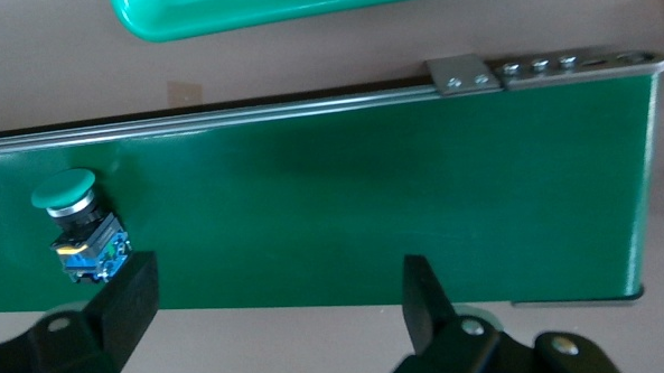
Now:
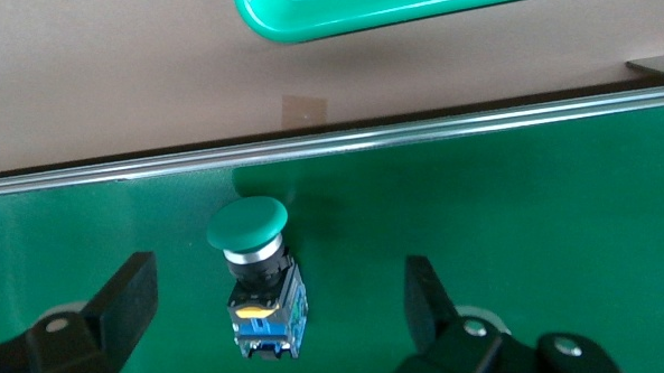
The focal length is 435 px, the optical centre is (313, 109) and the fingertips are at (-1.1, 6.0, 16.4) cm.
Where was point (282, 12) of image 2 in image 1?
[153, 18]
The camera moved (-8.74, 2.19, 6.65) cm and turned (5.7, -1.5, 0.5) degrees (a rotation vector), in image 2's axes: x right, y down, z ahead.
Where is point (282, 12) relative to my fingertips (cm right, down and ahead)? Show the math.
Same point in image 1: (153, 18)
Lens distortion: small
Without the rotation = (153, 18) rotated by (-5.7, 1.5, -0.5) degrees = (168, 64)
Disparity in x = 168 - 282 = -114 px
Pixels from centre = 168 - 313 = -145 px
Depth = (focal length * move right - pixels from centre * move ahead) / disparity = (435 * (-8.74) - (-145) * 6.65) / (-114) = (-3801.9 - (-964.25)) / (-114) = -2837.65 / (-114) = 24.9 cm
Right of the camera = (x - centre x) * depth / focal length = (282 - 313) * 24.9 / 435 = -1.8 cm
Down from the camera = (y - centre y) * depth / focal length = (12 - 109) * 24.9 / 435 = -5.6 cm
From the fingertips = (right, down, depth) - fingertips = (-1.8, -5.6, 24.9) - (-1.1, 6.0, 16.4) = (-0.7, -11.6, 8.5) cm
Would closing now pinch that exact spot? no
